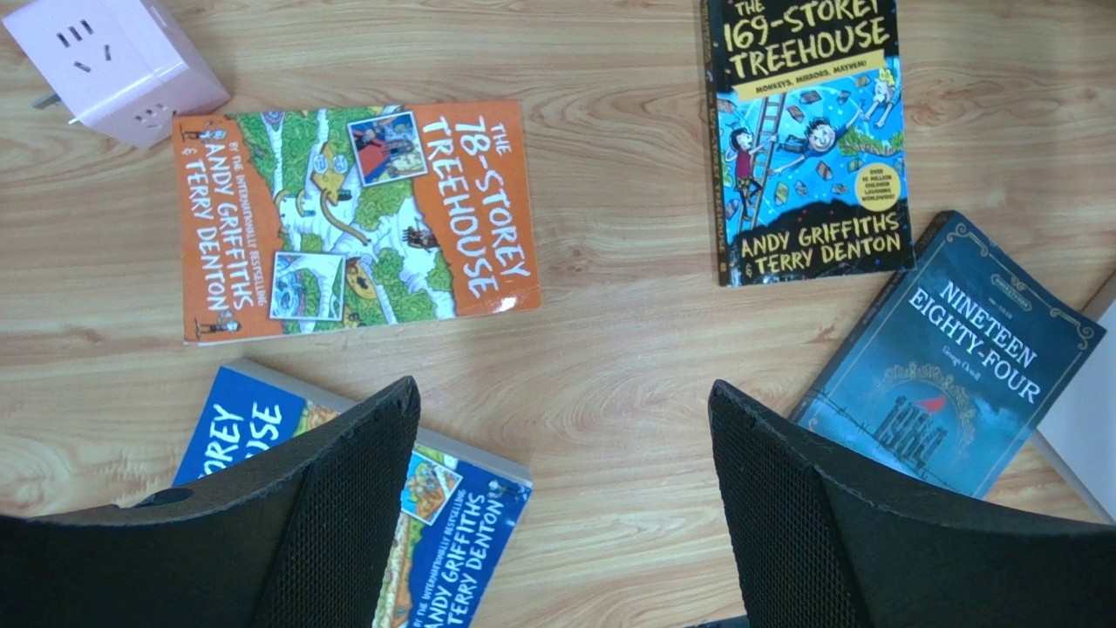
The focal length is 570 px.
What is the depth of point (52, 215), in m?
0.330
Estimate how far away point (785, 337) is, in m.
0.413
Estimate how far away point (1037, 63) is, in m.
0.433
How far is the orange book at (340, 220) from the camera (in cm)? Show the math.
Real size ≈ 19.6 cm
Endpoints: (180, 231), (529, 208)
Size in pixels = √((529 - 180)² + (231 - 208)²) = 350 px
Depth = focal length · real size / size in pixels = 570 · 19.6 / 350 = 31.9 cm
